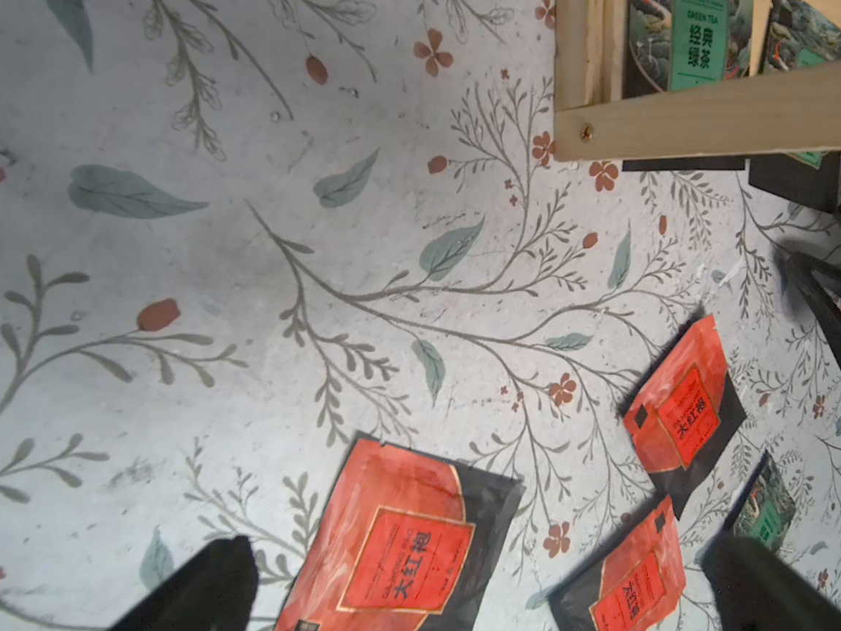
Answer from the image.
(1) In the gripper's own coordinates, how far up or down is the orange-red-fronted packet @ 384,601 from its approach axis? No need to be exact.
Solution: 4in down.
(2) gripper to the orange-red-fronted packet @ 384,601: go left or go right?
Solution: Left.
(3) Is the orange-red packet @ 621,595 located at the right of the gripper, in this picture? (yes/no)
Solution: Yes.
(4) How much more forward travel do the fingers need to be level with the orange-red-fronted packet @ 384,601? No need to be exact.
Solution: 2in.
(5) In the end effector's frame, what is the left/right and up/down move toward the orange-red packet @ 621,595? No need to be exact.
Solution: 3in right, then 7in down.
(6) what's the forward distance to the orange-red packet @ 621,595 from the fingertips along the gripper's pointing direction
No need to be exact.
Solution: 4in.
